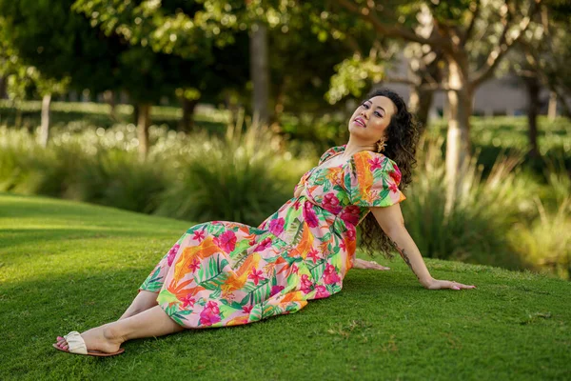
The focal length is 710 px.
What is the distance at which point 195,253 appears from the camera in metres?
3.24

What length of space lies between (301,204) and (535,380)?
148 centimetres

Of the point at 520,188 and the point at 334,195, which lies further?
the point at 520,188

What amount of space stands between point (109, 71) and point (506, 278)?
8.85 m

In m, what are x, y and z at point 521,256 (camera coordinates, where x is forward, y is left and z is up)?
(7.17, -2.40, -0.67)

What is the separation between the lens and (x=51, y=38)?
10977mm

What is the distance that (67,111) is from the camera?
2420 centimetres

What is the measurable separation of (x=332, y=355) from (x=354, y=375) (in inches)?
7.4

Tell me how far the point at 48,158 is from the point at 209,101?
4691 mm

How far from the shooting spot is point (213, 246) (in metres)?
3.27

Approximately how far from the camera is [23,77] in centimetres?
1214

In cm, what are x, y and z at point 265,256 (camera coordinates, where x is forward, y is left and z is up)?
(333, 9, -31)

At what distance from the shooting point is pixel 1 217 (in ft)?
21.7

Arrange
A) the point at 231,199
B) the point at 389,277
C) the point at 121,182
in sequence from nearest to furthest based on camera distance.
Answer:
the point at 389,277
the point at 231,199
the point at 121,182

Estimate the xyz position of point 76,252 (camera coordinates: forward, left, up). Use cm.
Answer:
(487, 144, -43)

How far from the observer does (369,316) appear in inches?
123

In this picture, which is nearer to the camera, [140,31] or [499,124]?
[140,31]

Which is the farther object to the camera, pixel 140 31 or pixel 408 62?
pixel 408 62

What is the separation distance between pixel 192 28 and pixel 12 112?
1383 centimetres

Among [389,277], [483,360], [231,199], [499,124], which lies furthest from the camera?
[499,124]

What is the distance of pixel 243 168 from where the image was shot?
26.8ft

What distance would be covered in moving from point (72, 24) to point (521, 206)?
7.01 metres

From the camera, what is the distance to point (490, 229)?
7.21 meters
